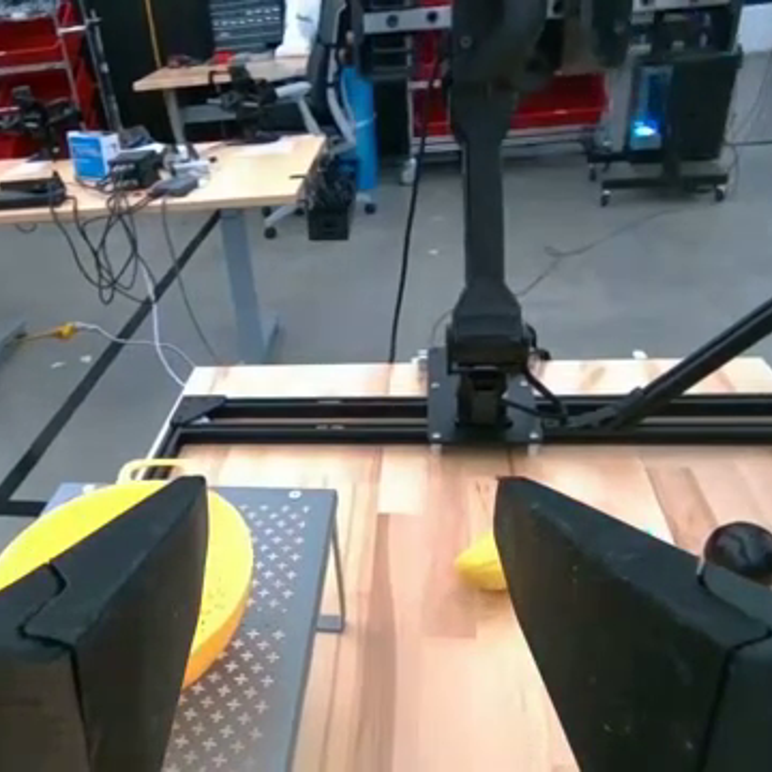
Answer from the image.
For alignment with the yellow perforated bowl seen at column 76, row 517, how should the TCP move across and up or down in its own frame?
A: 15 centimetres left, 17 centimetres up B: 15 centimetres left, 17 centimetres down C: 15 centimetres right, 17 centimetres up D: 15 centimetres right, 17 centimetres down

B

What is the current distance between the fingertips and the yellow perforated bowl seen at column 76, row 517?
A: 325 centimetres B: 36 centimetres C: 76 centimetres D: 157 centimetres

B

